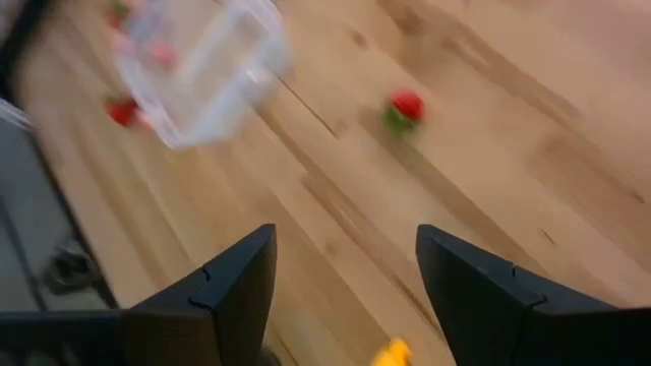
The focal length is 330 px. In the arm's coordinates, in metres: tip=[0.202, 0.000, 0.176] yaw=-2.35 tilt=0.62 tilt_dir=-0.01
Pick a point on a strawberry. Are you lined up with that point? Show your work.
Strawberry: at (406, 106)
Going straight down, the gripper lands at: (434, 221)
Offset right in the picture: about -0.019 m
Offset up in the picture: about 0.096 m
Picture right, in the arm's axes = (cos(yaw), sin(yaw)) = (cos(-2.35), sin(-2.35)) = (-0.703, -0.711)
Picture up, in the arm's axes = (-sin(yaw), cos(yaw)) = (0.711, -0.703)
Move = offset right * picture right + offset up * picture up = -0.019 * (-0.703, -0.711) + 0.096 * (0.711, -0.703) = (0.082, -0.054) m
Target = tip + move = (0.202, 0.000) + (0.082, -0.054) = (0.284, -0.054) m
Length of the move = sqrt(0.082^2 + (-0.054)^2) = 0.098 m
Lined up (within 0.02 m)? 0.098 >= 0.02, so no
